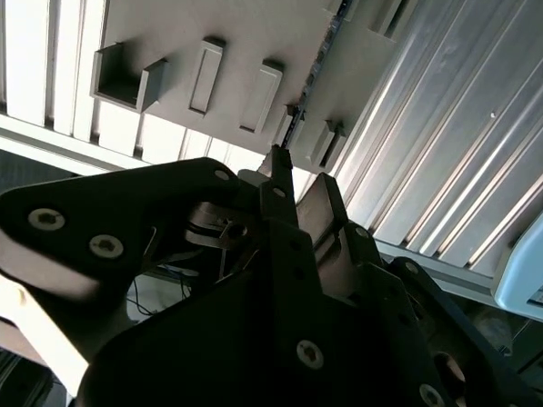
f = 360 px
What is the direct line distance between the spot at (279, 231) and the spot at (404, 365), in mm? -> 43
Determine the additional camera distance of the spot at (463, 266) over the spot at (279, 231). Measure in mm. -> 288
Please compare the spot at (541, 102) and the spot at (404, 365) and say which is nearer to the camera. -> spot at (404, 365)
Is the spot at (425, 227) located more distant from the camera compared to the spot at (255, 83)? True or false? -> true
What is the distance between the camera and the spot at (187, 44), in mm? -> 273
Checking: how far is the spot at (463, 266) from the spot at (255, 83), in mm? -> 293
